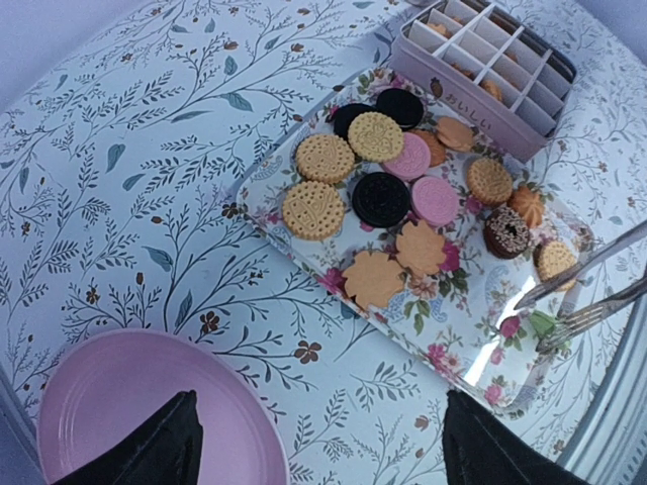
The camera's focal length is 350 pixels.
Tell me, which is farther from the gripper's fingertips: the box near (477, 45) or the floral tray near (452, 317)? The box
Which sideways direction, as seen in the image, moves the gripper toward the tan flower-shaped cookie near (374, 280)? Right
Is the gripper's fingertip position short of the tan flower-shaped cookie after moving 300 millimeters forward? Nope
